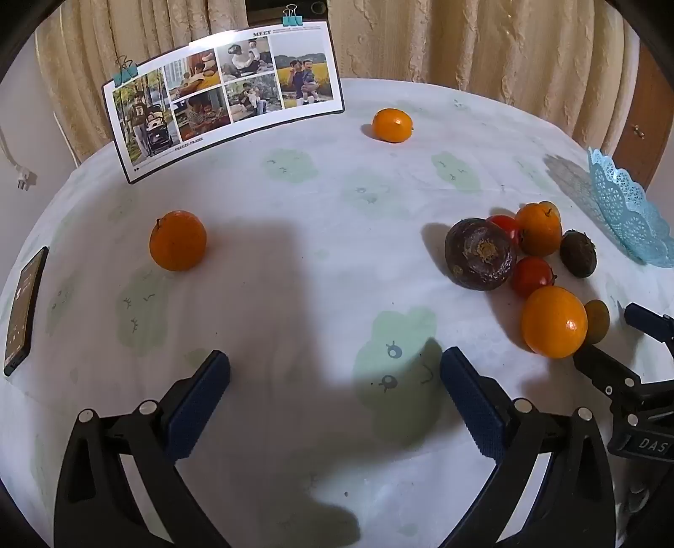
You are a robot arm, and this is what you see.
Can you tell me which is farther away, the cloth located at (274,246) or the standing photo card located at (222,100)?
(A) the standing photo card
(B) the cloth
A
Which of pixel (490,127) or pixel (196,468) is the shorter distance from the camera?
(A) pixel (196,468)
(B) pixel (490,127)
A
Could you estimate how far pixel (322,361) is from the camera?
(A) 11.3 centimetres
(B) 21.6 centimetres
A
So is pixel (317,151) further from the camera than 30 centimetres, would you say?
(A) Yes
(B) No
B
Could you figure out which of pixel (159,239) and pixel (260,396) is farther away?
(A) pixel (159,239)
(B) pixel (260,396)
A
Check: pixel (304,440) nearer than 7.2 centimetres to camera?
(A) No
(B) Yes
A
